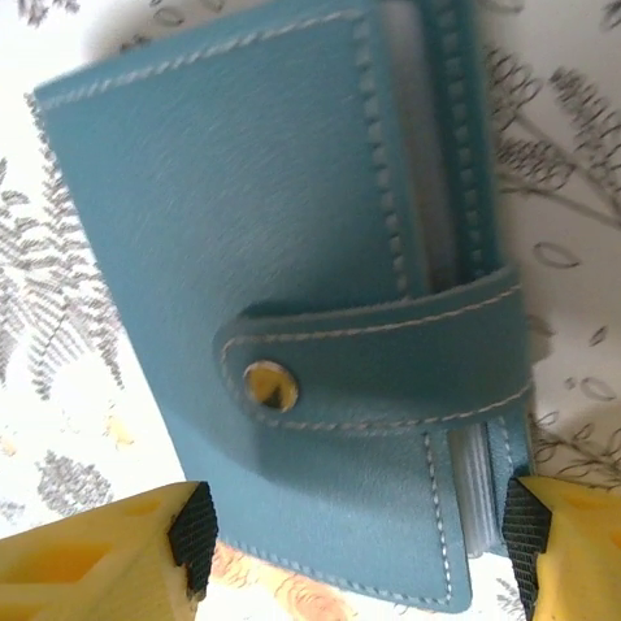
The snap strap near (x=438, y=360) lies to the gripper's right.
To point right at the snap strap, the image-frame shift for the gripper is up.
